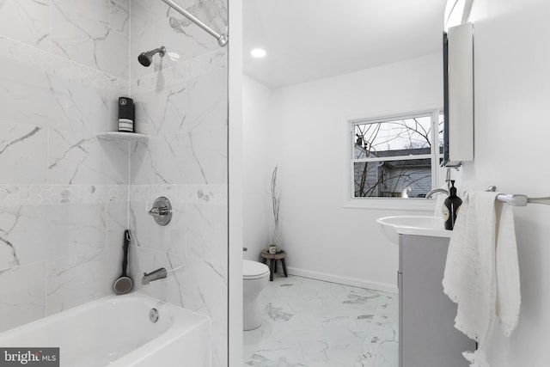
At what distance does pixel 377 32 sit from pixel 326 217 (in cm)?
206

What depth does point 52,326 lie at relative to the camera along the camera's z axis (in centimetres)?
133

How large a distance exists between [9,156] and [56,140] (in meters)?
0.20

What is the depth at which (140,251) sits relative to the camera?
1658 mm

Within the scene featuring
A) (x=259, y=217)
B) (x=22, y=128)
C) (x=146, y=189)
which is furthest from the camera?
(x=259, y=217)

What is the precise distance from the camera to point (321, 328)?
2.24 meters

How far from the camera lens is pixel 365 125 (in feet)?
11.0

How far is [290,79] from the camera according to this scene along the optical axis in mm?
3520

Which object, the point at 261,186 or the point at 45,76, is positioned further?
the point at 261,186

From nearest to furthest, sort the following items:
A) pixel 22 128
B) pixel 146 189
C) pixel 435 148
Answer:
pixel 22 128 → pixel 146 189 → pixel 435 148

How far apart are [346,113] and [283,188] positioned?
49.9 inches

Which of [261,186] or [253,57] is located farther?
[261,186]

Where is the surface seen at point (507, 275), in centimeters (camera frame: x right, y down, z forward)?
(61, 24, 71)

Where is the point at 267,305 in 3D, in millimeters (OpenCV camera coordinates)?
(-72, 1207, 2697)

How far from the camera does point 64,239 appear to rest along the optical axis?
4.71 ft

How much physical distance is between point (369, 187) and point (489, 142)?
2291 millimetres

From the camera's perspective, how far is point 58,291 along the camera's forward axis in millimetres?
1407

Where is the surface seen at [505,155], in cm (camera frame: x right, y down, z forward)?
(77, -9, 91)

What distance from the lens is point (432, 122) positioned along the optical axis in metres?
2.92

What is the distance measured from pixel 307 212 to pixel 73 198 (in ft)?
8.56

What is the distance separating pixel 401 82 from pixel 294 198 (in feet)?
6.13

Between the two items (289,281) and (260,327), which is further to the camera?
(289,281)

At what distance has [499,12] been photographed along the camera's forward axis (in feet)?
3.08
